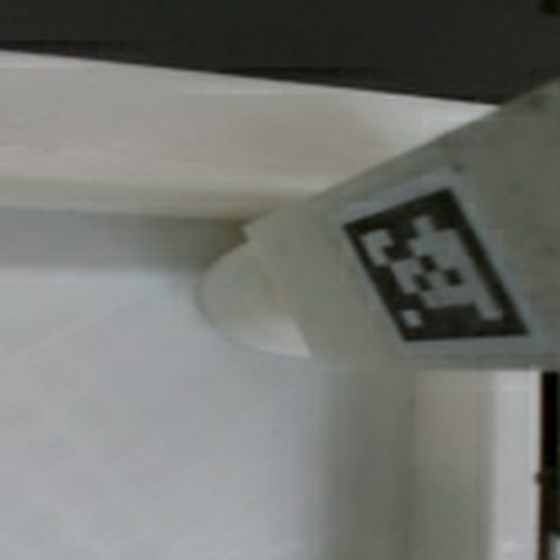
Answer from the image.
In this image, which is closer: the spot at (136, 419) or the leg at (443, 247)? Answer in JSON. {"value": "leg at (443, 247)"}
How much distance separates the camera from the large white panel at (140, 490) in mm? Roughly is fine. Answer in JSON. {"value_mm": 128}
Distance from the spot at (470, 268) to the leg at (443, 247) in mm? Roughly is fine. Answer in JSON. {"value_mm": 4}
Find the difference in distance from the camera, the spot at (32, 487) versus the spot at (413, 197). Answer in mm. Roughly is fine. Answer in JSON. {"value_mm": 51}
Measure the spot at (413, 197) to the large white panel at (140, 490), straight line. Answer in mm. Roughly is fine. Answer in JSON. {"value_mm": 87}
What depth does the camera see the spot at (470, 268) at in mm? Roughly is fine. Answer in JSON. {"value_mm": 71}
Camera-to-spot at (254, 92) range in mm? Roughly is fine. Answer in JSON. {"value_mm": 117}
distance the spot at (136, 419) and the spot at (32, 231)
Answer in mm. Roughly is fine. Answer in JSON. {"value_mm": 48}
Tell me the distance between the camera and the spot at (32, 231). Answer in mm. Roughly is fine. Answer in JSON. {"value_mm": 131}
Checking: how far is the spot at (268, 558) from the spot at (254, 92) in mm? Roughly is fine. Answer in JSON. {"value_mm": 109}
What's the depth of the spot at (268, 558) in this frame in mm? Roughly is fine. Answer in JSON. {"value_mm": 130}
